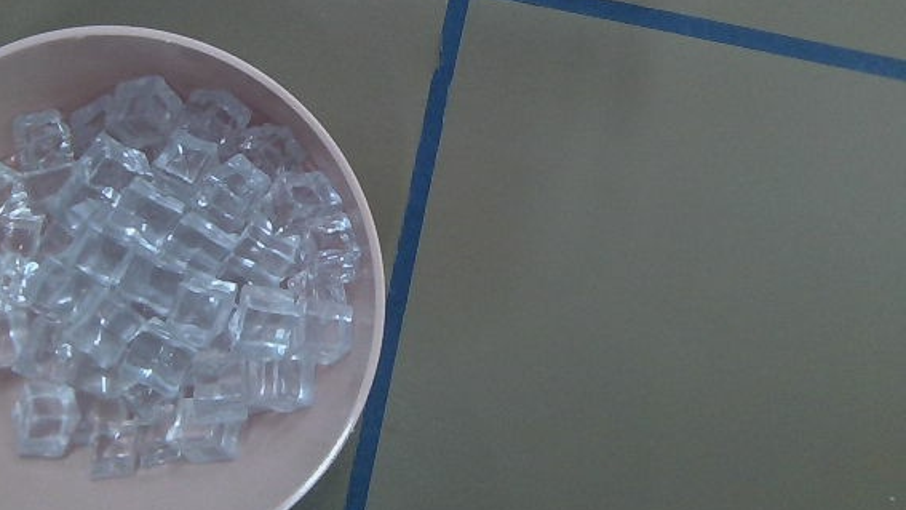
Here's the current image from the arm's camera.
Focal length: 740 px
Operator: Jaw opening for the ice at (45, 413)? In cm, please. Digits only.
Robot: 2.7
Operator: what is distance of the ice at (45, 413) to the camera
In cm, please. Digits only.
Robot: 31.7
